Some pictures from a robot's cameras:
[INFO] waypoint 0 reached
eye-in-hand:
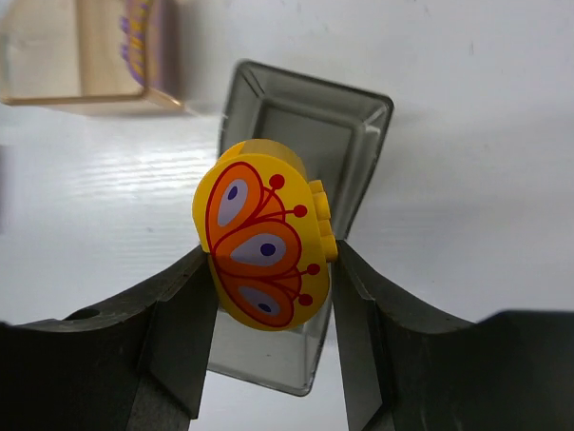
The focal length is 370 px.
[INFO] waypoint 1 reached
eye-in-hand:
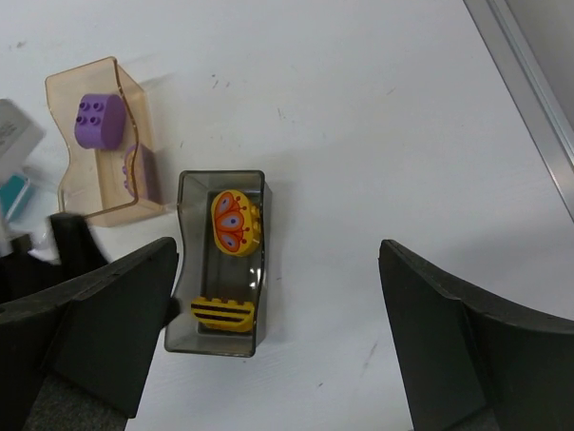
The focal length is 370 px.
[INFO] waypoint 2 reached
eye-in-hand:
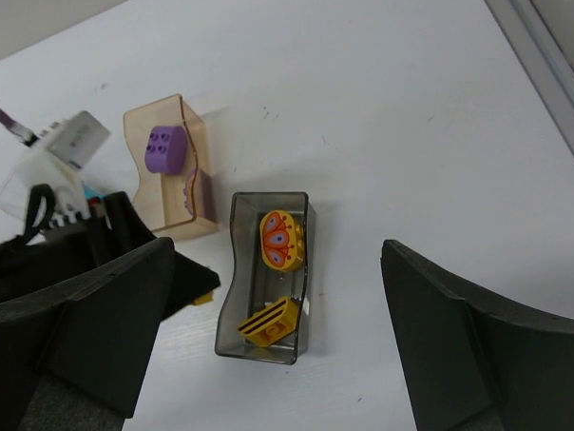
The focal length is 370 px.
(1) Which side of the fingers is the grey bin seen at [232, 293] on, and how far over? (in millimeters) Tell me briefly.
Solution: Around 53 mm left.
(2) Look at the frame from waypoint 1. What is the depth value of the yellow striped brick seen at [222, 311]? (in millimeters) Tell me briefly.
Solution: 345 mm from the camera.
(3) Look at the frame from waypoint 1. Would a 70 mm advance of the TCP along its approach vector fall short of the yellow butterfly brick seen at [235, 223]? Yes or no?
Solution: Yes
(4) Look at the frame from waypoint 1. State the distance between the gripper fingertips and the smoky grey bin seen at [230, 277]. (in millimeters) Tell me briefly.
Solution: Roughly 248 mm.
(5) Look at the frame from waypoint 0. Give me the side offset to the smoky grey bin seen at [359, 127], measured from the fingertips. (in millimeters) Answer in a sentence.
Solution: My estimate is 50 mm right.
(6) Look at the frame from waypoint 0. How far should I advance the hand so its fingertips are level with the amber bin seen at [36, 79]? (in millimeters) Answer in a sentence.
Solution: It's 106 mm.
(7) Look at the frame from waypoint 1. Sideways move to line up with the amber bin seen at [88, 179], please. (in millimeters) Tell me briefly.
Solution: Approximately 229 mm left.
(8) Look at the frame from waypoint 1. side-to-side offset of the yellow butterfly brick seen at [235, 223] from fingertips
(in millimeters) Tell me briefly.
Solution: About 48 mm left, I think.
